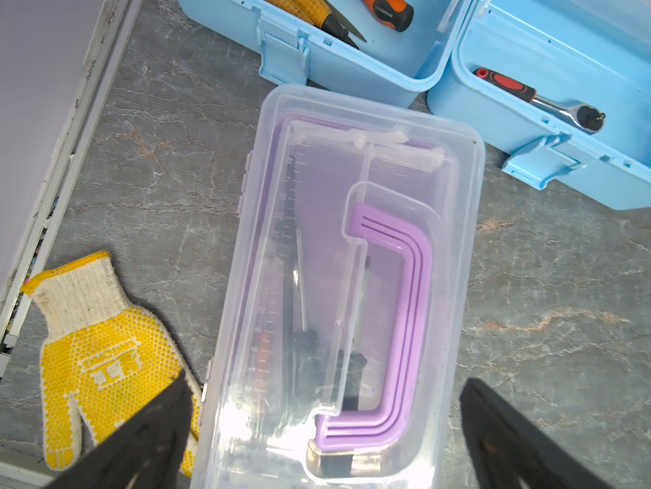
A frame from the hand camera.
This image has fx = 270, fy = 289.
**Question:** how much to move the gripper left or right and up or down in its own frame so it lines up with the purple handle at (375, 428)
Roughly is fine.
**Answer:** 3 centimeters right, 7 centimeters down

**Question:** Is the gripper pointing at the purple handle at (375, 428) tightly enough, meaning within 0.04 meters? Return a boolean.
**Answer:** false

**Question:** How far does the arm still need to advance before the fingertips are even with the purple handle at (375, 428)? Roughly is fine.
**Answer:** 3 centimeters

